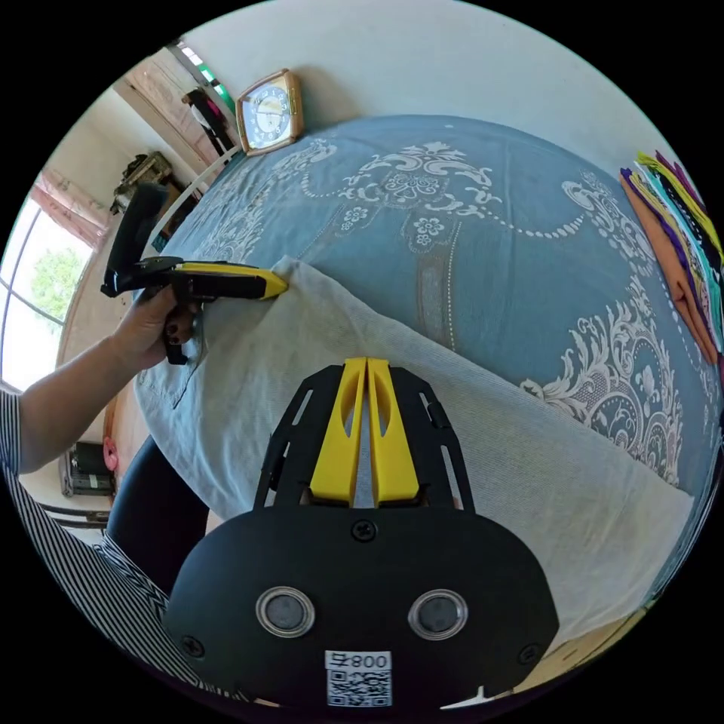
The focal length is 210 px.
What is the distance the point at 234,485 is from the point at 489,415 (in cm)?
35.3

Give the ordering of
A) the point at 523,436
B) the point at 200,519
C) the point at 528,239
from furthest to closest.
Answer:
the point at 200,519 → the point at 528,239 → the point at 523,436

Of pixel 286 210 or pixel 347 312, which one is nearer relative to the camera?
pixel 347 312

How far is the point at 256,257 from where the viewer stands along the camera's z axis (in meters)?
0.41

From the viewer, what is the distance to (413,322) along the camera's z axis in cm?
26.9

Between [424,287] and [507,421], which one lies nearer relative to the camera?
[507,421]

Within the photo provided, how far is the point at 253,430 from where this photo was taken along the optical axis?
0.879 feet

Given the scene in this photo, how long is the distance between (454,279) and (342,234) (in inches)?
8.93

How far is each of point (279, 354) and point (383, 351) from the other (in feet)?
0.47

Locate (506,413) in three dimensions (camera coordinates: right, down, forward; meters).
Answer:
(0.149, 0.047, 0.190)

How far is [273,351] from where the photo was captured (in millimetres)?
283

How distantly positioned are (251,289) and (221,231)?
0.55m

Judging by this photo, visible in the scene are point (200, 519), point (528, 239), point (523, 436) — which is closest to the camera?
point (523, 436)

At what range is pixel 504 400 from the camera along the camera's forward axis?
194mm

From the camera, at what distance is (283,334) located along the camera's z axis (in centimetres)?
28.6

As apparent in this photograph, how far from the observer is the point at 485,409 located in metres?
0.20

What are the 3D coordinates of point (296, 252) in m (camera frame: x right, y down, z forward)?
(-0.137, -0.233, 0.375)

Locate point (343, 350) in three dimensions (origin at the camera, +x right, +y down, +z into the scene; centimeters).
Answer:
(-2.6, -2.3, 25.8)

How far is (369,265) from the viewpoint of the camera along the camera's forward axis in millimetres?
314

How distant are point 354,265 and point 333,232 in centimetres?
11.2

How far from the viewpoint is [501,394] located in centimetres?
19.6

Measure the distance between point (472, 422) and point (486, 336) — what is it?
4.49 inches
